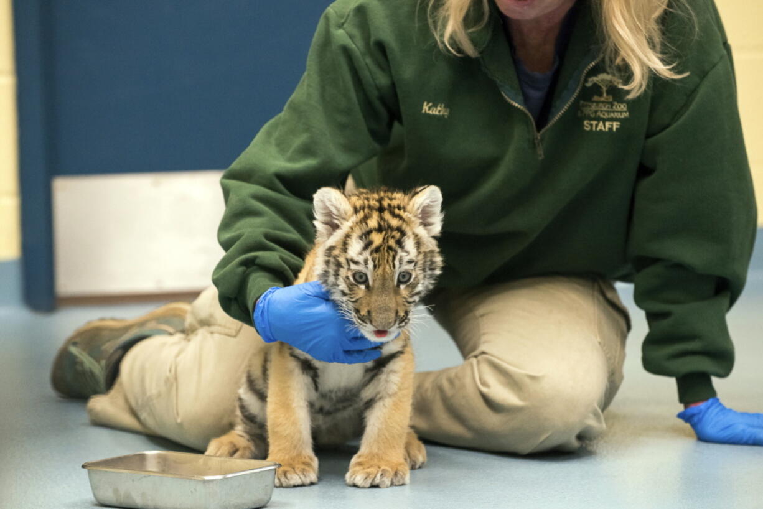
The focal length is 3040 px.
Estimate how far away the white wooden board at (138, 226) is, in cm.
626.4
